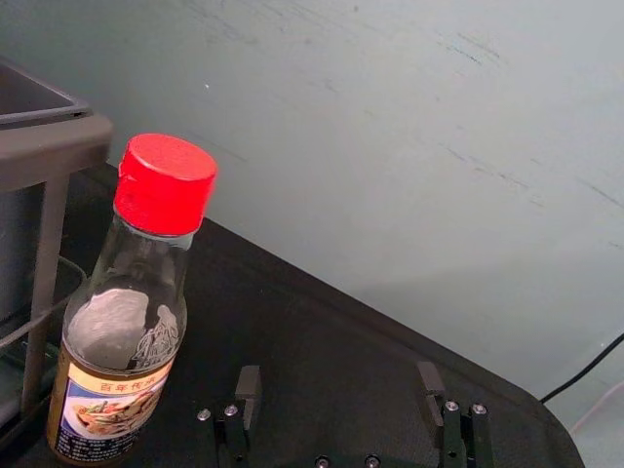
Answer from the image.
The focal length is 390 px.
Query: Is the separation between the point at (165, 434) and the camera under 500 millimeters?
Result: Yes
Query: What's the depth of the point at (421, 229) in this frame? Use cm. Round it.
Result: I'd estimate 67 centimeters.
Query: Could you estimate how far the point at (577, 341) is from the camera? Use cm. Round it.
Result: Around 69 centimeters.
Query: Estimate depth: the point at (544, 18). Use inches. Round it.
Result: Roughly 20 inches from the viewpoint.
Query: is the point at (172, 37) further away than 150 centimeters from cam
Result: No
